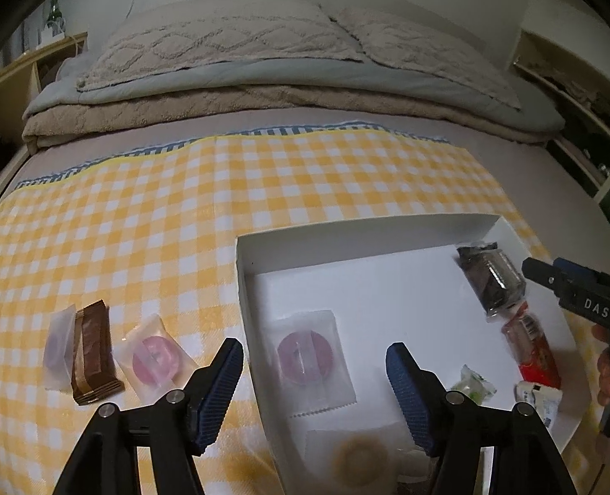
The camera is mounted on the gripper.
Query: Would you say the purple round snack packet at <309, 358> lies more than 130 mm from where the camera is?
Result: Yes.
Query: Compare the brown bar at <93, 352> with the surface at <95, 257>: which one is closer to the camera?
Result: The brown bar at <93, 352>.
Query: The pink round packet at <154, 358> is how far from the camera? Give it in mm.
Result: 159 mm.
